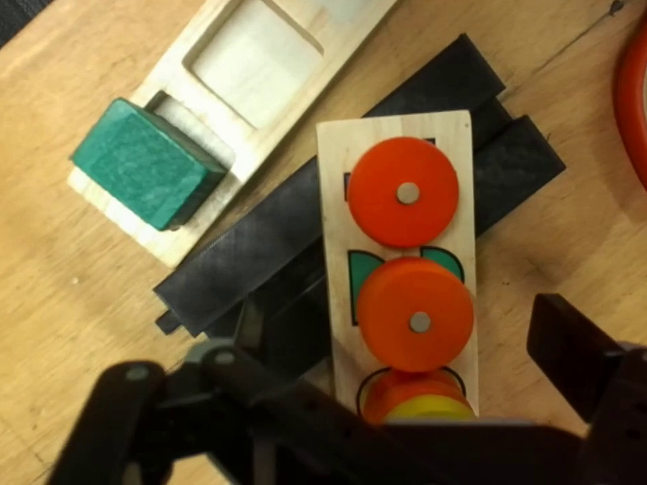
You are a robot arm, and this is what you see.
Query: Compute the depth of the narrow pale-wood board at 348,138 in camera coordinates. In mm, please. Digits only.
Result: 171
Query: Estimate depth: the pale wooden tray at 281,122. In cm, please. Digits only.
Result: 18.9
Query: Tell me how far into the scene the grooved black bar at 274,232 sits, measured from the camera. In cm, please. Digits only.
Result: 18.9
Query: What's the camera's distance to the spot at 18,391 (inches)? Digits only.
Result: 8.2
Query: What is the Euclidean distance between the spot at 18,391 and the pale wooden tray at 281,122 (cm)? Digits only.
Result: 16.0
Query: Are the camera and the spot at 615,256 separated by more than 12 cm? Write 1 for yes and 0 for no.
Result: 1
